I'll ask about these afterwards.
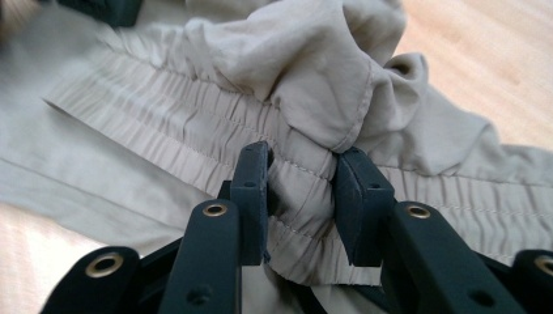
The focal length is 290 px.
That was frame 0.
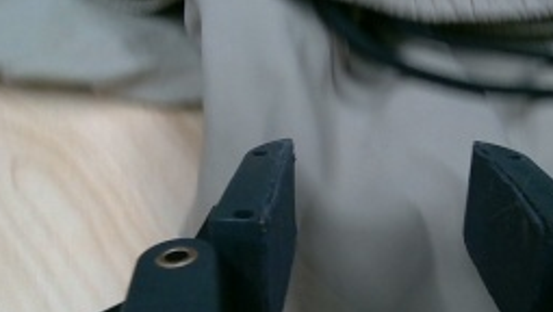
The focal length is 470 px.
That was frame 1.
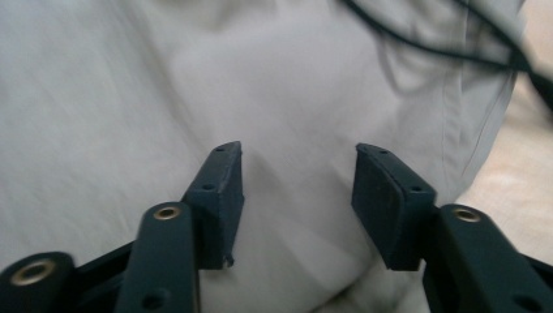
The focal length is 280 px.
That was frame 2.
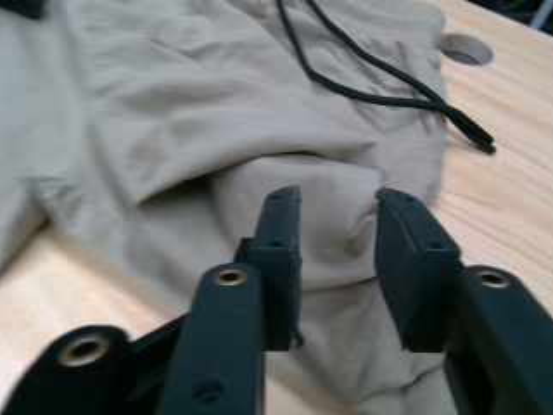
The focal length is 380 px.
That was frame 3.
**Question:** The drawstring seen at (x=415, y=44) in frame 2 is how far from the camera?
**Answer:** The drawstring seen at (x=415, y=44) in frame 2 sits about 0.14 metres away.

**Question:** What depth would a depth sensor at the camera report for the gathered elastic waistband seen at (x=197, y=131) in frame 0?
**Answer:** It's about 0.14 metres away.

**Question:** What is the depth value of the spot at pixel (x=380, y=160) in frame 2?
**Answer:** I'd estimate 0.09 metres.

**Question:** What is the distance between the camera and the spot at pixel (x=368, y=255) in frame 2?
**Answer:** The camera is 0.10 metres from the spot at pixel (x=368, y=255) in frame 2.

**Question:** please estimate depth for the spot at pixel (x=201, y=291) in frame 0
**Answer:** The depth is 0.05 metres.

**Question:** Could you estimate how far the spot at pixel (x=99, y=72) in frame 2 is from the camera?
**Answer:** That's 0.14 metres.

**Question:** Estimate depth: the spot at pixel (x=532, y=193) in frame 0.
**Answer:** Looks like 0.14 metres.

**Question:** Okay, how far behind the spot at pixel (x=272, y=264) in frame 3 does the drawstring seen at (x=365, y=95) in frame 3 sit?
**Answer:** Estimated 0.18 metres.

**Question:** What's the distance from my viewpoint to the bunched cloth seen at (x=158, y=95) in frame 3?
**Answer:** The depth is 0.24 metres.

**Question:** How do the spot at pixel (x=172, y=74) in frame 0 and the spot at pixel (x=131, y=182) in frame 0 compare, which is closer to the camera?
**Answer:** Should be the spot at pixel (x=131, y=182) in frame 0.

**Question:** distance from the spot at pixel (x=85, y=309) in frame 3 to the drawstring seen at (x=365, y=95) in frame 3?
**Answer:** Around 0.21 metres, point to point.

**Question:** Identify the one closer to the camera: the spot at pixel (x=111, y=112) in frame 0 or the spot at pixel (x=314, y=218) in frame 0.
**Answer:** Looks like the spot at pixel (x=314, y=218) in frame 0.

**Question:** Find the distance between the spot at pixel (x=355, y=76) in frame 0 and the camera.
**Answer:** I'd say 0.09 metres.

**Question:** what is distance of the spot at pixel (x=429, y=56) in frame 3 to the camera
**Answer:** Looks like 0.29 metres.

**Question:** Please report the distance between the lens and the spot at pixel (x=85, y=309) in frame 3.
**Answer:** It's about 0.18 metres away.

